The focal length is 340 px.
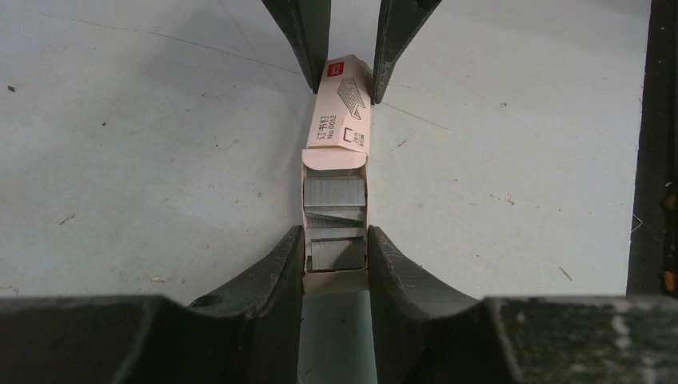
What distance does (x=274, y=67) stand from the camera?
199 mm

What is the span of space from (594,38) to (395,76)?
0.131 meters

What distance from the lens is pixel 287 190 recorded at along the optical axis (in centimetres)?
16.6

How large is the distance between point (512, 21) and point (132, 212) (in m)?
0.246

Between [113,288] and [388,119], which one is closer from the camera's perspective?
[113,288]

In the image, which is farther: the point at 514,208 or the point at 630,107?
the point at 630,107

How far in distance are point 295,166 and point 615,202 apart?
0.157 metres

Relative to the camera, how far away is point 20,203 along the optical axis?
0.162 metres

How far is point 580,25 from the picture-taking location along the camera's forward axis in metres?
0.217

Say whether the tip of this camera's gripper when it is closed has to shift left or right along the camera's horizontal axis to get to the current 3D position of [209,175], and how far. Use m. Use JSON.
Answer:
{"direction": "left", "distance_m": 0.063}

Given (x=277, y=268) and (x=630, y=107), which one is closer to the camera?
(x=277, y=268)

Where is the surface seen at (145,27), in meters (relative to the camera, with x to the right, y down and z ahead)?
(-0.122, -0.103, 0.212)

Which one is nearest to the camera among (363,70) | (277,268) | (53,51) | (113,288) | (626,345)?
(626,345)

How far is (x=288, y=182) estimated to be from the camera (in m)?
0.168

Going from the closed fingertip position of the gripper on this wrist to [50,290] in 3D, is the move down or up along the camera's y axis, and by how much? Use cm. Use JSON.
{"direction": "down", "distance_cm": 2.4}

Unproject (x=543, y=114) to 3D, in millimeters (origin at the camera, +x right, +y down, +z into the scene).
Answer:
(111, -43, 187)

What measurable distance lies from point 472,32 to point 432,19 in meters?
0.027

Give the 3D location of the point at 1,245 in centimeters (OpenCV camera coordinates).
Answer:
(-15.2, 2.3, 15.4)

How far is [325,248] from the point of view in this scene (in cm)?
14.4

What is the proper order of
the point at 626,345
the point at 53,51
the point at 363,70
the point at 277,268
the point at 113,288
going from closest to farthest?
1. the point at 626,345
2. the point at 277,268
3. the point at 113,288
4. the point at 363,70
5. the point at 53,51

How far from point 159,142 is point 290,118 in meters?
0.069

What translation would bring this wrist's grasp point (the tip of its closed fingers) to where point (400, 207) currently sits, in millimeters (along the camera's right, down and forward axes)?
(30, -11, 14)

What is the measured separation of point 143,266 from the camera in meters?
0.150

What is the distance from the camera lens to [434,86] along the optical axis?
194 mm

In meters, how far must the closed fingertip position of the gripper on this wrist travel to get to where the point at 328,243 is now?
0.007

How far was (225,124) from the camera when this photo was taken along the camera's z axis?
0.598 ft

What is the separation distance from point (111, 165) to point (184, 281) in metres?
0.074
